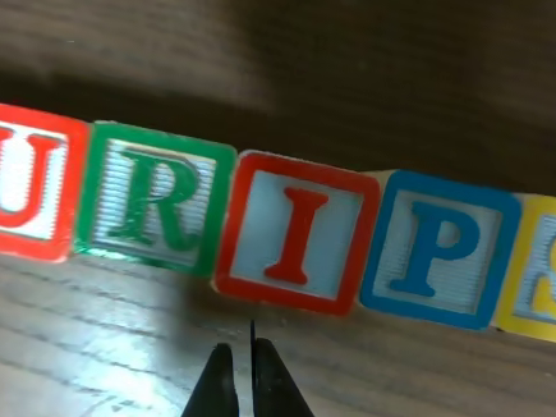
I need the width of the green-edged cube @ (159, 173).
29 mm

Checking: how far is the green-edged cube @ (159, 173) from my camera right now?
85 mm

